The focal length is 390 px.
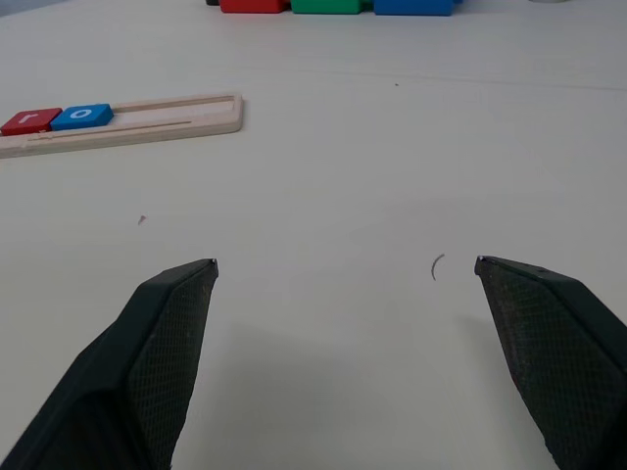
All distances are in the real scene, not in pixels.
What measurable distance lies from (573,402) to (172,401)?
7.1 cm

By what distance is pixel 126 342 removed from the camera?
0.061 m

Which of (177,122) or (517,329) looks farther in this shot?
(177,122)

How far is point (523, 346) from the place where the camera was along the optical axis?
0.081 m

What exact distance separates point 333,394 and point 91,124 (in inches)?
9.64

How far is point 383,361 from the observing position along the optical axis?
123mm

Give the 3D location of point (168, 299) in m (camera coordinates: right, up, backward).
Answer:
(-0.026, -0.012, -0.072)

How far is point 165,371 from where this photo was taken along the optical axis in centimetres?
6.8

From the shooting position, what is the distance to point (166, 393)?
0.224 ft

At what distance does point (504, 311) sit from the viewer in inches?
3.55

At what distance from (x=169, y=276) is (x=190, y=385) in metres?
0.024

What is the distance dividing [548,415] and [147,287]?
8.0cm

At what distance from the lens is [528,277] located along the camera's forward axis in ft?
0.263

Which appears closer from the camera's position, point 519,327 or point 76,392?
point 76,392

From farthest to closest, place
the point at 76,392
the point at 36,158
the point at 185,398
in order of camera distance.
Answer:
the point at 36,158
the point at 185,398
the point at 76,392

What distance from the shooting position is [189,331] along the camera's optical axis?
0.268 feet

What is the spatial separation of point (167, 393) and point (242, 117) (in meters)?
0.236

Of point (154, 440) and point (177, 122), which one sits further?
point (177, 122)

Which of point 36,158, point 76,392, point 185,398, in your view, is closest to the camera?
point 76,392

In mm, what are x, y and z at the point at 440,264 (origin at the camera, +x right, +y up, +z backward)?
(53, -12, -154)

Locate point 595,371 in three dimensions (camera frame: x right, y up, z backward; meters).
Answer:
(0.046, -0.022, -0.061)

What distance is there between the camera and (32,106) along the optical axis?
0.317 meters

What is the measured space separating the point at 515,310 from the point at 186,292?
0.071m
